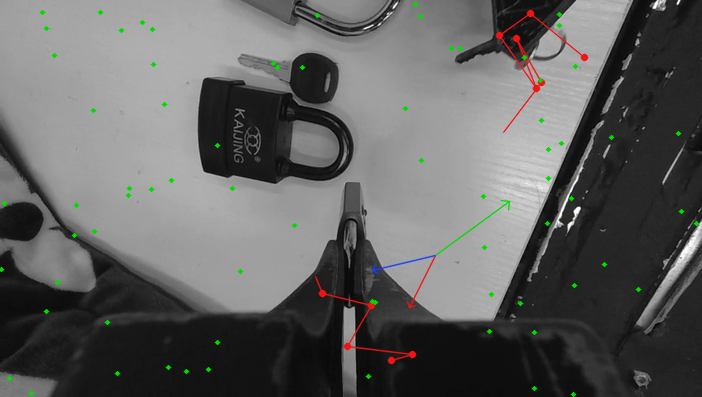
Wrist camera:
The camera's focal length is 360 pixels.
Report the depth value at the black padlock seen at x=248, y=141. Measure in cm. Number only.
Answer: 20.0
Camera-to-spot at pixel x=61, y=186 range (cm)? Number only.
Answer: 29.0
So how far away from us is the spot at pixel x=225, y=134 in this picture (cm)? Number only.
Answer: 20.2
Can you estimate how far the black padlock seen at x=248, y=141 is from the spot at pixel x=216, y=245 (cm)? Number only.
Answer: 10.4
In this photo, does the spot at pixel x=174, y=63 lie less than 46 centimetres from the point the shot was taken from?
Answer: yes
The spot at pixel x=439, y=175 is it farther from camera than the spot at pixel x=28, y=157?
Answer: no
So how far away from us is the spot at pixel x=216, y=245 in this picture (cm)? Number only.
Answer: 26.6
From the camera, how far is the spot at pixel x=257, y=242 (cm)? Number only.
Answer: 25.5
